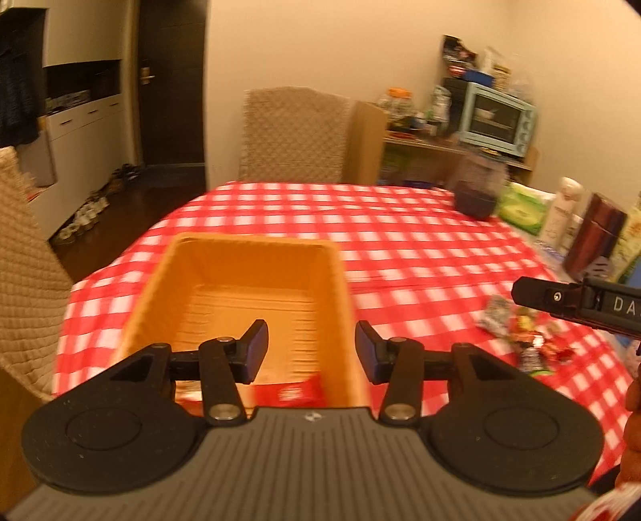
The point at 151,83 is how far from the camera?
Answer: Around 2.37 meters.
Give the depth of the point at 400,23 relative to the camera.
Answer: Around 1.11 meters.
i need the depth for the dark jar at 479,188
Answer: Around 0.61 meters.
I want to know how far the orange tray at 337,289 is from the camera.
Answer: Around 0.31 meters.
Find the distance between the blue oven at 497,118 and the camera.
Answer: Around 1.15 meters.
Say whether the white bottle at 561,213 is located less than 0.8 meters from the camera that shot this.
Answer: Yes.
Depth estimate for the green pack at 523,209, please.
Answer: Around 0.64 meters.
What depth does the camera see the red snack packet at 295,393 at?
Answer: Around 0.24 meters.
